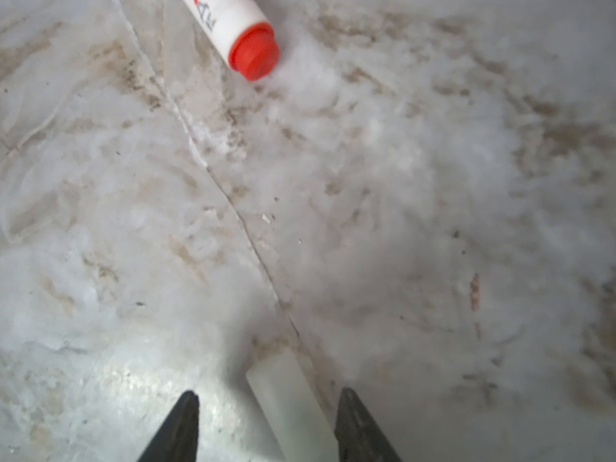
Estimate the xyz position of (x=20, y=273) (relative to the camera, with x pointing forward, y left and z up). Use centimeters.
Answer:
(11.6, 11.0, -1.5)

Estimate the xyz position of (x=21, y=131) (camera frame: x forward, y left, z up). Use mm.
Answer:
(114, 110, 35)

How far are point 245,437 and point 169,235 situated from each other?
0.066 meters

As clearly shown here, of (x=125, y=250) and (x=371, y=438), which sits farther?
(x=125, y=250)

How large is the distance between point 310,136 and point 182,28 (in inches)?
2.22

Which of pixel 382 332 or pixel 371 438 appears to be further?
pixel 382 332

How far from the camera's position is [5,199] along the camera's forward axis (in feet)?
0.380

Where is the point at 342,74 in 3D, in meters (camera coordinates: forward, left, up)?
(0.101, -0.010, 0.044)

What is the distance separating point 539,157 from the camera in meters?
0.096

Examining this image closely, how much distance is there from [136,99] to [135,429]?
0.351 ft

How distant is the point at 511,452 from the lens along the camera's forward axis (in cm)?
9.9

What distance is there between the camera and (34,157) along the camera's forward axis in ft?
0.374

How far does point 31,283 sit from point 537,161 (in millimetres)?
170

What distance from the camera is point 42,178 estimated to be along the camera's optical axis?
11.4 cm

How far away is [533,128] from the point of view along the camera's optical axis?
9.6 cm

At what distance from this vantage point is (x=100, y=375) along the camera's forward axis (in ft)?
0.371

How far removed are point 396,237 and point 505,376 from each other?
0.145 feet

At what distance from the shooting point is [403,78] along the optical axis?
99 millimetres

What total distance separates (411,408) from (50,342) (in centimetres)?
12.6

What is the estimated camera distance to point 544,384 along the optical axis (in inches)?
3.86
